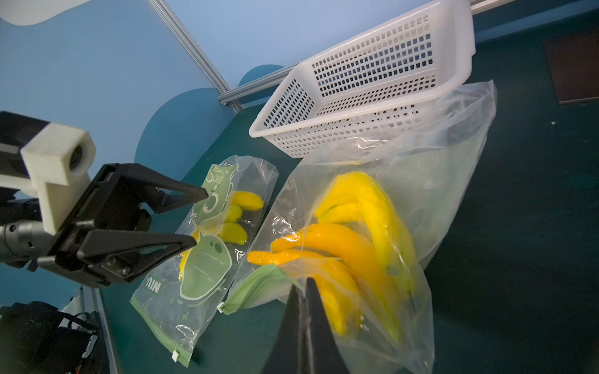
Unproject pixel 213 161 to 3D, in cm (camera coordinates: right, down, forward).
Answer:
(-30.1, -5.9, 74.4)

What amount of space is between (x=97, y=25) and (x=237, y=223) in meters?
0.729

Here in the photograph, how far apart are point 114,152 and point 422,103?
0.837m

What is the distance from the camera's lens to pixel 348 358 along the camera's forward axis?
0.620ft

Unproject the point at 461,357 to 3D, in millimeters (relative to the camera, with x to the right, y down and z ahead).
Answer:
(132, 134, 169)

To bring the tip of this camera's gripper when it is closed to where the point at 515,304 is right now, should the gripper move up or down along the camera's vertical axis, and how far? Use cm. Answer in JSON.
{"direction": "down", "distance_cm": 4.6}

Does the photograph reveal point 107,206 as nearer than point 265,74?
Yes

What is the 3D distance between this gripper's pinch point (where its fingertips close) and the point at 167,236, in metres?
0.157

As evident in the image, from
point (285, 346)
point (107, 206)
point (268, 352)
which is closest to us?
point (285, 346)

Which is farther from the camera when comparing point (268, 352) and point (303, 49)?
point (303, 49)

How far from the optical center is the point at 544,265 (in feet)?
0.586

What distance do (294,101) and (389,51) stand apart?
224mm

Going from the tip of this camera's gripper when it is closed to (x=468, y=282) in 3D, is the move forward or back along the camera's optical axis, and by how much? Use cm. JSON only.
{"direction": "forward", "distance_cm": 10.1}

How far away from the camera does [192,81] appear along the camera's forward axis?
828 millimetres

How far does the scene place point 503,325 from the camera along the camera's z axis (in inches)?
6.65

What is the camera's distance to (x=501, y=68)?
1.120 ft

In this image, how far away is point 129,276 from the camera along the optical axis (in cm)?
19.3

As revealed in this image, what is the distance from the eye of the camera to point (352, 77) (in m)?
0.500

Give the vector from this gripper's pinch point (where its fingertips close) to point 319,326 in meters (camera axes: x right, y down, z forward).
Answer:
(0.006, -0.006, -0.027)

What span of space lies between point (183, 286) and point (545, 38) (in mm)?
708

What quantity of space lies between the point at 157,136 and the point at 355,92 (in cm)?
68.6

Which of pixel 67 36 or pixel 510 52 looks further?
pixel 67 36

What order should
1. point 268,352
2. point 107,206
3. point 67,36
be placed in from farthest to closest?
point 67,36, point 268,352, point 107,206

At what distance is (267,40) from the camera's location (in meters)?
0.644

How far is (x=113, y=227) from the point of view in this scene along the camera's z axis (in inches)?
7.49

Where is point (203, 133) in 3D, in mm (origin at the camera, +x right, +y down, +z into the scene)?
(-387, -177, 861)

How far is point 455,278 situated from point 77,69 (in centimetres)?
95.5
